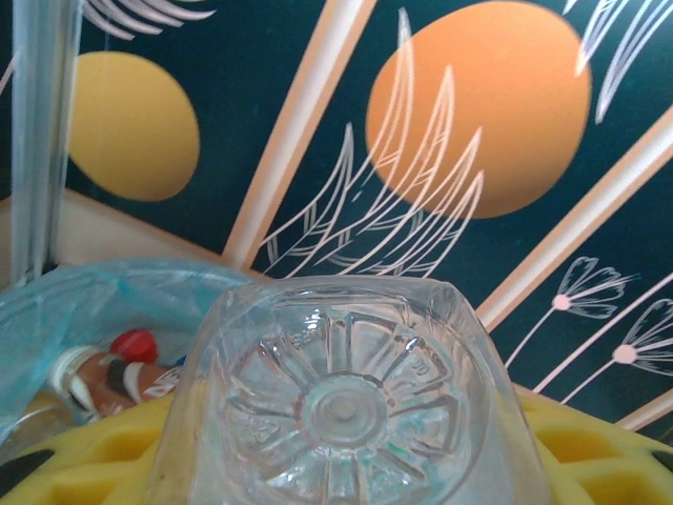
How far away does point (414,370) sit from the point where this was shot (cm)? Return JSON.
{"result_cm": 7.2}
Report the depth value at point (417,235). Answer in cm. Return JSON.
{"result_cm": 52.4}
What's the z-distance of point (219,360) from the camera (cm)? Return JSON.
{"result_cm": 7.3}
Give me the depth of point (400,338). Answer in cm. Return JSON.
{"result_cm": 7.5}
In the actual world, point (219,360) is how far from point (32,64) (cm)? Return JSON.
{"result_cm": 49.2}
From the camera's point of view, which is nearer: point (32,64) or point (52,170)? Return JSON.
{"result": "point (32,64)"}
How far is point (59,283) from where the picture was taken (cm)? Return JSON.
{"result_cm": 24.5}
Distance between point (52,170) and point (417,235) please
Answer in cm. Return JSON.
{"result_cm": 45.7}
